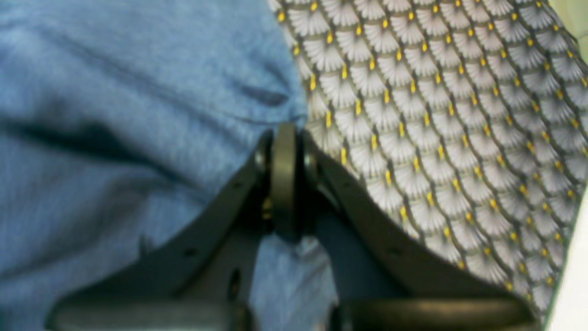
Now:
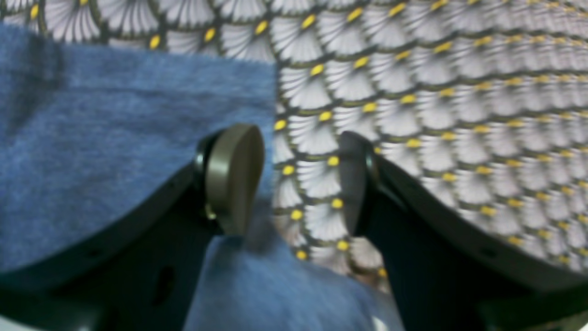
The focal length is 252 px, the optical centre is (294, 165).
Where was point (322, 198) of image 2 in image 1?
hidden
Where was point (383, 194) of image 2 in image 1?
on the gripper
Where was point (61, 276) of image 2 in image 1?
on the gripper
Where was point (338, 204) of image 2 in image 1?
hidden
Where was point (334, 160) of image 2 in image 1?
hidden
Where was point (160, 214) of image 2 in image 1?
on the gripper
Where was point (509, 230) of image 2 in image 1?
hidden
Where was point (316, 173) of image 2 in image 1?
hidden
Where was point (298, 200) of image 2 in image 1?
hidden
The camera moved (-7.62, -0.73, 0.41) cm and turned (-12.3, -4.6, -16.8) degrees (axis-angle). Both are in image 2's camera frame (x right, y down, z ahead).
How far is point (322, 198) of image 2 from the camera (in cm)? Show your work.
In image 1: hidden, so can't triangulate
Depth ≈ 14.9 cm
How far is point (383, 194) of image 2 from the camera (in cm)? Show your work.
In image 1: it moves with the camera, so can't triangulate
Depth ≈ 8.0 cm
